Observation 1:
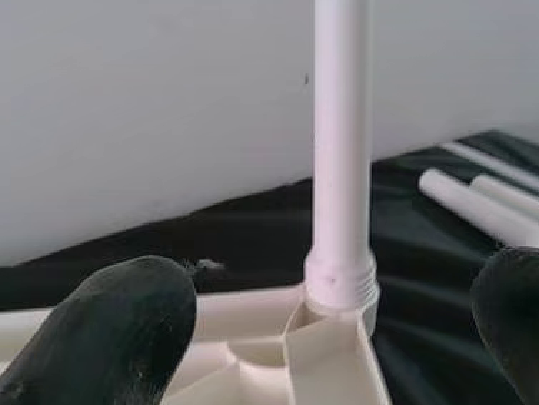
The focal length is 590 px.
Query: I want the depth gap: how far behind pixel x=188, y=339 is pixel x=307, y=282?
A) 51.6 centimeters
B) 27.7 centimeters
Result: B) 27.7 centimeters
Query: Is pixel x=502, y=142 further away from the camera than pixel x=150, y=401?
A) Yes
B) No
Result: A) Yes
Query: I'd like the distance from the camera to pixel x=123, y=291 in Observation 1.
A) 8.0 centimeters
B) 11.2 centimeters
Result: A) 8.0 centimeters
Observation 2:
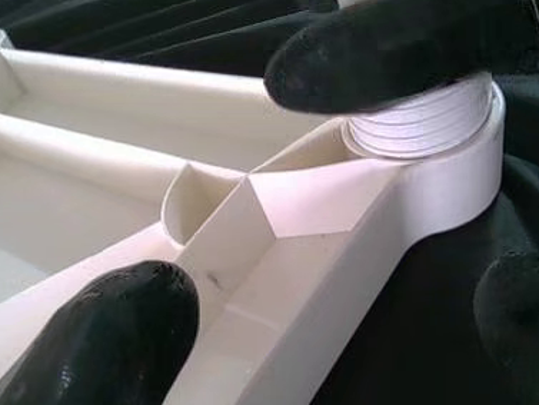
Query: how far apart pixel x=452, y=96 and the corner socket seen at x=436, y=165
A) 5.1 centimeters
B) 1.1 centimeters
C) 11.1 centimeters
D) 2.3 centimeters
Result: D) 2.3 centimeters
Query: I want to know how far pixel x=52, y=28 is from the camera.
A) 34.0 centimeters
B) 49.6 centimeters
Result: B) 49.6 centimeters
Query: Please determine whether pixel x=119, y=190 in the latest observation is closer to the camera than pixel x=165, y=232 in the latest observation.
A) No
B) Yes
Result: A) No
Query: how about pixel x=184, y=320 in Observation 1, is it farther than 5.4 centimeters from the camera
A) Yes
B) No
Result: A) Yes
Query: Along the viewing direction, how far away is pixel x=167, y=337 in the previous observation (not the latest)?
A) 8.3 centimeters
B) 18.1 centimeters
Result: A) 8.3 centimeters
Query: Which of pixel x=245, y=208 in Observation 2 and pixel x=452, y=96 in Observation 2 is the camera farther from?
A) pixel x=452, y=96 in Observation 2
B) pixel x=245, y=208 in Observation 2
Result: B) pixel x=245, y=208 in Observation 2
